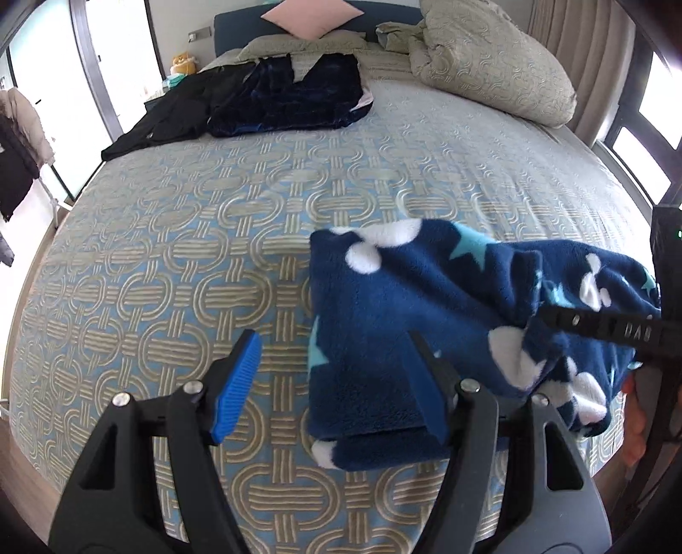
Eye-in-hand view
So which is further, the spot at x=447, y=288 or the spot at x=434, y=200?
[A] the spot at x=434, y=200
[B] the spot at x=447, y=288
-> A
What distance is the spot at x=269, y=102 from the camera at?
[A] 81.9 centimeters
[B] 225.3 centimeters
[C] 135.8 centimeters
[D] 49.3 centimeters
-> D
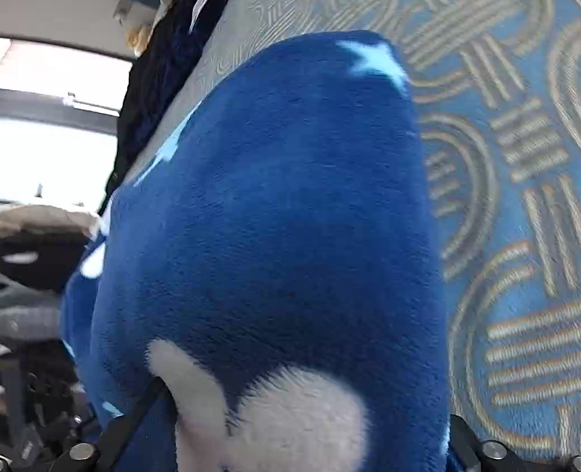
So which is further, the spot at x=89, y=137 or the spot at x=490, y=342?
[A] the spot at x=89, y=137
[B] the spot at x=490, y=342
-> A
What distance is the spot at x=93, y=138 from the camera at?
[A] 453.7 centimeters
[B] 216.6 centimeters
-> B
